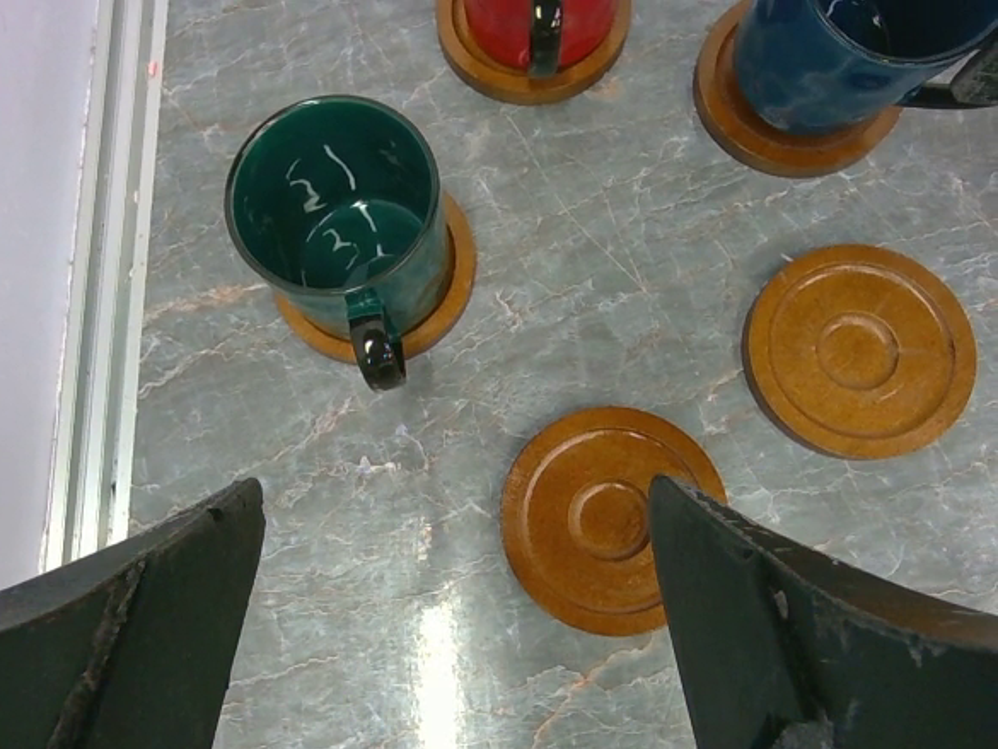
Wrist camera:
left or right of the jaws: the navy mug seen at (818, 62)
right
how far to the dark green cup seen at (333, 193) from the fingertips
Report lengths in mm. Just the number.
233
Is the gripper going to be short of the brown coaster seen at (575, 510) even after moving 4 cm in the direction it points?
Yes.
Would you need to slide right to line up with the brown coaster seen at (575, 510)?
Yes.
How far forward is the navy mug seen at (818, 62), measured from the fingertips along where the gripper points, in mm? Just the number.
211
